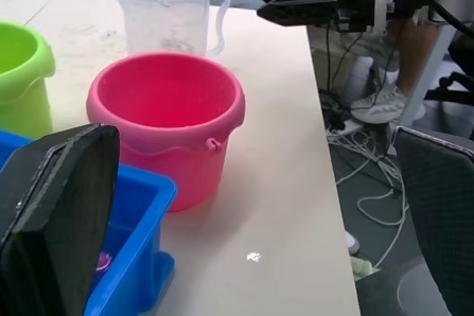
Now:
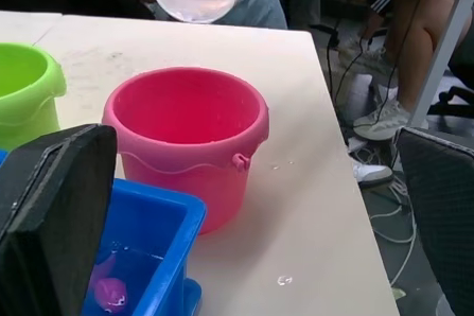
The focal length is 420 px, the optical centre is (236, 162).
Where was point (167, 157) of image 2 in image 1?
[144, 140]
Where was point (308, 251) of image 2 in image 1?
[276, 231]
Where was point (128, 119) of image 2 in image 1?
[111, 102]
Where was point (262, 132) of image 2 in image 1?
[236, 118]
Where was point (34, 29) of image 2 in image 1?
[31, 4]
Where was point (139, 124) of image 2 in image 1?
[123, 106]
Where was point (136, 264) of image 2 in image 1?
[114, 237]
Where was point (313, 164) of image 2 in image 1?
[291, 149]
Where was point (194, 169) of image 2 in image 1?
[169, 151]
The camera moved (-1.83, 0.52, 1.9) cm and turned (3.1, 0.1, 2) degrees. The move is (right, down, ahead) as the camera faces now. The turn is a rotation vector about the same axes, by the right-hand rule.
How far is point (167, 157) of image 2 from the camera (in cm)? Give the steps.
In image 1: (144, 140)
Lens distortion: small
Without the rotation = (144, 140) rotated by (-3.1, -0.1, -2) degrees = (143, 166)
Parallax in x = 143 - 167 = -24 px
Pixels from centre = 143 - 236 = -93 px
Depth = (focal length * move right - pixels from centre * move ahead) / parallax = (420 * (-1.83) - (-93) * 1.9) / (-24) = (-768.6 - (-176.7)) / (-24) = -591.9 / (-24) = 24.7 cm
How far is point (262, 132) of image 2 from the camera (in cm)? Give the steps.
In image 1: (236, 118)
Lens distortion: small
Without the rotation = (236, 118) rotated by (-3.1, -0.1, -2) degrees = (234, 141)
Parallax in x = 234 - 262 = -28 px
Pixels from centre = 234 - 236 = -2 px
Depth = (focal length * move right - pixels from centre * move ahead) / parallax = (420 * (-1.83) - (-2) * 1.9) / (-28) = (-768.6 - (-3.8)) / (-28) = -764.8 / (-28) = 27.3 cm
